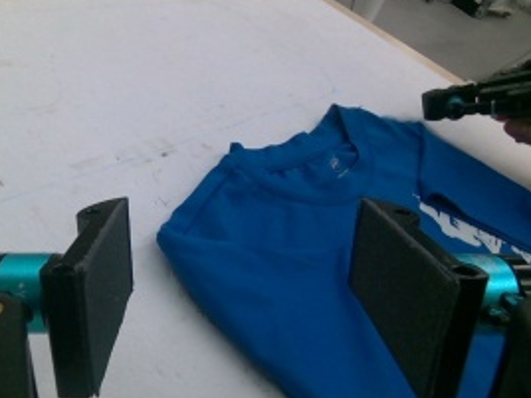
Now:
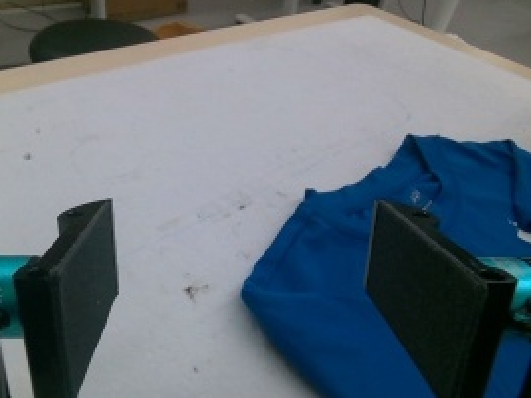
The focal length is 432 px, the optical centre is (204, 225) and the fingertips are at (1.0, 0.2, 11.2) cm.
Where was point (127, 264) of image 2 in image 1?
[33, 199]
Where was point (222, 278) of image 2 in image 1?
[139, 222]
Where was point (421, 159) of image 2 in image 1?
[342, 129]
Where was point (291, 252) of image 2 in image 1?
[211, 201]
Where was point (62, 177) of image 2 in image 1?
out of view
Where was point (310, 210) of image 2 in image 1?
[233, 163]
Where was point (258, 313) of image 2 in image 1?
[174, 259]
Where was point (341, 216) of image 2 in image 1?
[264, 173]
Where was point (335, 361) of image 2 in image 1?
[248, 308]
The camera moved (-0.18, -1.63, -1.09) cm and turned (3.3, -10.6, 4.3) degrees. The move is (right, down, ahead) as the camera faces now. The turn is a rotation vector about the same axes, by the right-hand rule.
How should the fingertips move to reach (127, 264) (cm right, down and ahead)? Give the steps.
In image 1: (33, 199)
Lens distortion: small
Without the rotation = (33, 199) rotated by (-3.3, 10.6, -4.3) degrees = (120, 234)
Parallax in y = 234 - 264 = -30 px
Pixels from centre = 234 - 225 = 9 px
Depth = (focal length * move down - pixels from centre * move ahead) / parallax = (432 * (-1.63) - 9 * (-1.09)) / (-30) = (-704.16 - (-9.81)) / (-30) = -694.35 / (-30) = 23.1 cm
Right of the camera = (x - centre x) * depth / focal length = (127 - 204) * 23.1 / 432 = -4.1 cm
Down from the camera = (y - centre y) * depth / focal length = (264 - 225) * 23.1 / 432 = 2.1 cm
Offset = (right, down, depth) - fingertips = (-4.1, 2.1, 23.1) - (1.0, 0.2, 11.2) = (-5.1, 1.9, 11.9) cm
Between the fingers? no
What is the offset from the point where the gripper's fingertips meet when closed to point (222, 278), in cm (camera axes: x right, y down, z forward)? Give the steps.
In image 1: (139, 222)
Lens distortion: small
Without the rotation = (139, 222) rotated by (-3.3, 10.6, -4.3) degrees = (220, 249)
Parallax in y = 249 - 278 = -29 px
Pixels from centre = 249 - 225 = 24 px
Depth = (focal length * move down - pixels from centre * move ahead) / parallax = (432 * (-1.63) - 24 * (-1.09)) / (-29) = (-704.16 - (-26.16)) / (-29) = -678 / (-29) = 23.4 cm
Right of the camera = (x - centre x) * depth / focal length = (222 - 204) * 23.4 / 432 = 1.0 cm
Down from the camera = (y - centre y) * depth / focal length = (278 - 225) * 23.4 / 432 = 2.9 cm
Offset = (right, down, depth) - fingertips = (1.0, 2.9, 23.4) - (1.0, 0.2, 11.2) = (0.0, 2.7, 12.2) cm
Between the fingers? no
